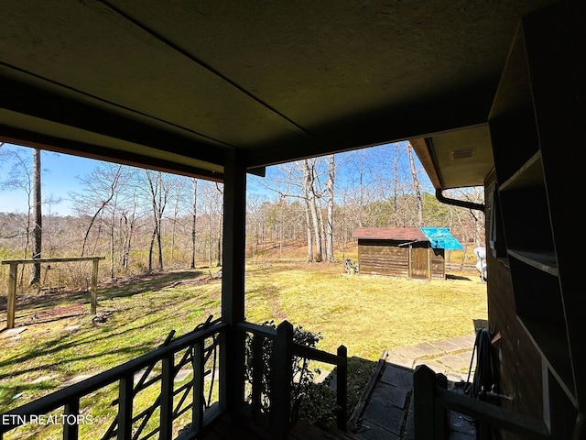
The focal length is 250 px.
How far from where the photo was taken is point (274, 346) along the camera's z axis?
188 centimetres

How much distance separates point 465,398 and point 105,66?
2.09 m

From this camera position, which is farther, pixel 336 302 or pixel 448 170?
pixel 336 302

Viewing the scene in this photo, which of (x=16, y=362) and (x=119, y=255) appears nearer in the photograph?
(x=16, y=362)

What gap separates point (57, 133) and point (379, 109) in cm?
189

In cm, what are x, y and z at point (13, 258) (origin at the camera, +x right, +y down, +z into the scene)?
(-836, 114, 751)

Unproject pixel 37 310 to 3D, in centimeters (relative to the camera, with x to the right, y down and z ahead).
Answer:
(-667, 235, 655)

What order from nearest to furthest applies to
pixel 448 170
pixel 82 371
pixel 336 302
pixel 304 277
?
pixel 448 170 → pixel 82 371 → pixel 336 302 → pixel 304 277

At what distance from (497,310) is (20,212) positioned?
474 inches

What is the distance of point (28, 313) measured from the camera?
20.9 feet

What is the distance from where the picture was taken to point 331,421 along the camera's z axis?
93.4 inches

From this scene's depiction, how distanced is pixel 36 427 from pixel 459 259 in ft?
52.2

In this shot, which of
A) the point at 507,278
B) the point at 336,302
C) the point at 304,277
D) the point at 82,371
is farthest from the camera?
the point at 304,277

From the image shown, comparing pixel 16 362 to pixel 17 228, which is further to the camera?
pixel 17 228

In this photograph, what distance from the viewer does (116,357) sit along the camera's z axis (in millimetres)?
4617

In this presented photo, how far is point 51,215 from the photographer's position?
8.69 meters

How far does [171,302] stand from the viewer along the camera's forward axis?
7.52 metres

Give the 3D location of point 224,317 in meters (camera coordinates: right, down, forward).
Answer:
(-0.59, 0.84, 2.16)

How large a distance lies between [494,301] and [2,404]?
21.9 ft

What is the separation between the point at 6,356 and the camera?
463 cm

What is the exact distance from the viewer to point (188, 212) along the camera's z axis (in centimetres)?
1355

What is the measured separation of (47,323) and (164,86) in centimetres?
767

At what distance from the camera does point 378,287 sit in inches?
337
